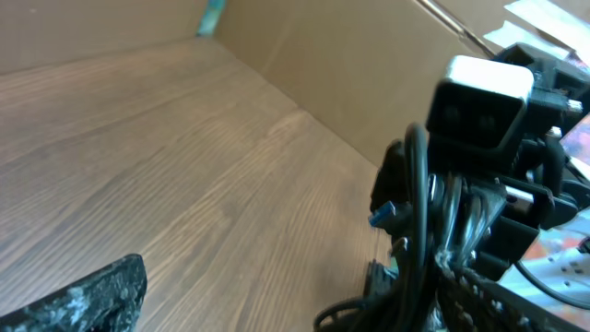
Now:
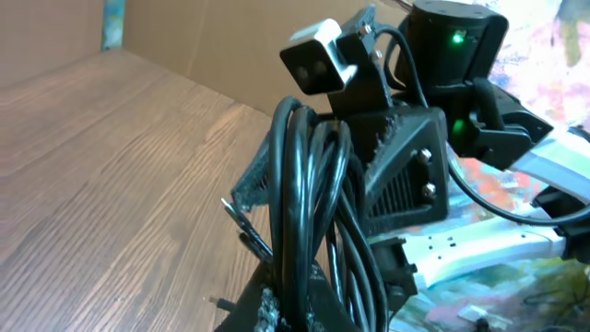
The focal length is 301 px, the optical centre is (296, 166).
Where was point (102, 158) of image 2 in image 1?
[180, 129]
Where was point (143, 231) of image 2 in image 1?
[201, 202]
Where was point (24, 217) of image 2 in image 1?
[113, 162]
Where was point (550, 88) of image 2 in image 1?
out of view
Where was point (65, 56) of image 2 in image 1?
[167, 35]
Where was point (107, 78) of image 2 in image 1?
[195, 61]
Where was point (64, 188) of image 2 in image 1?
[146, 146]
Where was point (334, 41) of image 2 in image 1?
moved
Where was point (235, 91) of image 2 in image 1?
[301, 98]
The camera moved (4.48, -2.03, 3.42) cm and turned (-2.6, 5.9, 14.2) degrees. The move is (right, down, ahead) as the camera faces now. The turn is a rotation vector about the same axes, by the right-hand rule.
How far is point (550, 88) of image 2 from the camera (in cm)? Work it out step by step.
Match in image 1: out of view, so can't triangulate
Depth by eye ≈ 81.5 cm
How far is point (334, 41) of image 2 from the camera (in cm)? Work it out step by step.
Match in image 1: it moved, so can't triangulate
Depth by eye ≈ 19.0 cm
